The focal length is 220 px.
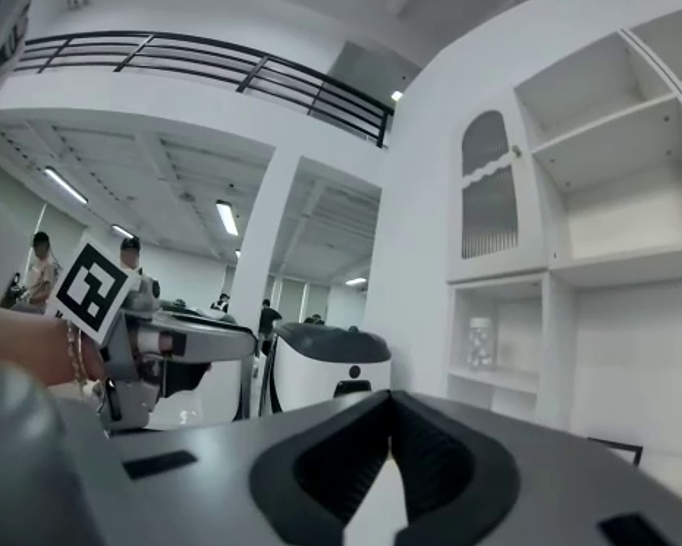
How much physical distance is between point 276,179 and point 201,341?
5.608 ft

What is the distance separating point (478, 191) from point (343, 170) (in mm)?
1535

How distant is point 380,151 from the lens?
2053 mm

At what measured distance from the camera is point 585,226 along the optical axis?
0.385 metres

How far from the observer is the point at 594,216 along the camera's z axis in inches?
14.18

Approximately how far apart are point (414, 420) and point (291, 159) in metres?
1.968

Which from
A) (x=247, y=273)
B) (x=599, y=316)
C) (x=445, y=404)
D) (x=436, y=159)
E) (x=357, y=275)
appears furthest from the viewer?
(x=357, y=275)

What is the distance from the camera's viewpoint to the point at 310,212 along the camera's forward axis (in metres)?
2.908

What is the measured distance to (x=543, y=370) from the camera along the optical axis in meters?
0.285

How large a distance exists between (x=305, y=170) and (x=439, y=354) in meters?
1.839

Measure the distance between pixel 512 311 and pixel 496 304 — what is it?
0.061 meters

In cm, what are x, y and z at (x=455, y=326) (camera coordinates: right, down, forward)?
(31.3, 15.1, 54.6)

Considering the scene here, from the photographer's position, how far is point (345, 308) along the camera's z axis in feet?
21.508

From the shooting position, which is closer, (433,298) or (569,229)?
(569,229)

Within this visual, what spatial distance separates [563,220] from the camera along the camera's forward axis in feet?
1.365

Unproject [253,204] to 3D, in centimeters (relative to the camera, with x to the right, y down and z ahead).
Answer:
(-132.6, -99.9, 324.9)

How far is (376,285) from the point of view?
1658 millimetres

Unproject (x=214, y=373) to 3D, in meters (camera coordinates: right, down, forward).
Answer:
(-0.464, 0.347, 0.733)

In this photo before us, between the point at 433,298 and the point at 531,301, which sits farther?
the point at 433,298

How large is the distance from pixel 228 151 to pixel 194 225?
2.899 meters

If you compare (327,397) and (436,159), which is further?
(436,159)

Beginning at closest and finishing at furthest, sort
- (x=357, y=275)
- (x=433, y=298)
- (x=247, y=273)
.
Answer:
(x=433, y=298) → (x=247, y=273) → (x=357, y=275)

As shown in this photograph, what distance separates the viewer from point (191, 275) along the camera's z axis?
610.4 centimetres
